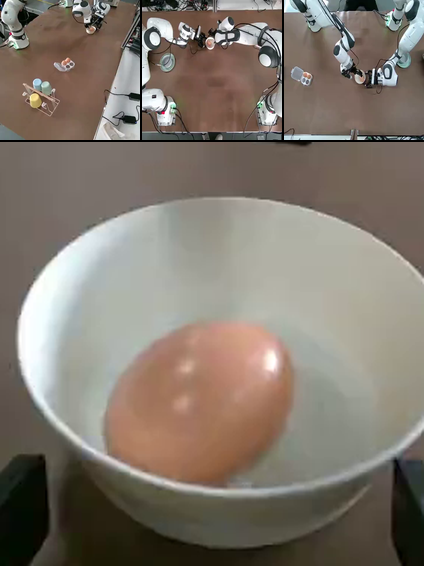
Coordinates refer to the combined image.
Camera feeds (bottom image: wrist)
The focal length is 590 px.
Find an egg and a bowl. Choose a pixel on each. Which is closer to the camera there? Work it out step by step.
Egg: pixel (202, 401), depth ≈ 16.2 cm
Bowl: pixel (350, 342), depth ≈ 20.3 cm
Depths: 16.2 < 20.3
Closer to the camera: egg
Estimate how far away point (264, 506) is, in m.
0.130
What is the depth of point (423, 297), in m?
0.175
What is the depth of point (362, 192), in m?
0.319
